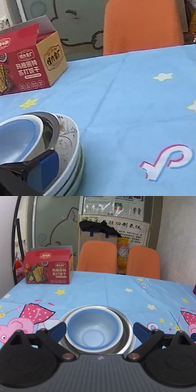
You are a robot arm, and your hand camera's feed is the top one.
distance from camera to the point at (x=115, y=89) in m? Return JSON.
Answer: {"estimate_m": 0.457}
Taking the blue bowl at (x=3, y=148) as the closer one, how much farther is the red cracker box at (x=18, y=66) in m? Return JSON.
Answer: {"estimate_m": 0.278}
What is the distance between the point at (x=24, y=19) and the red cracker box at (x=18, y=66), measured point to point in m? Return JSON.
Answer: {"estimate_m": 1.419}
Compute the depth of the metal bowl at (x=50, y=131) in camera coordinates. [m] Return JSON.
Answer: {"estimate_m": 0.253}
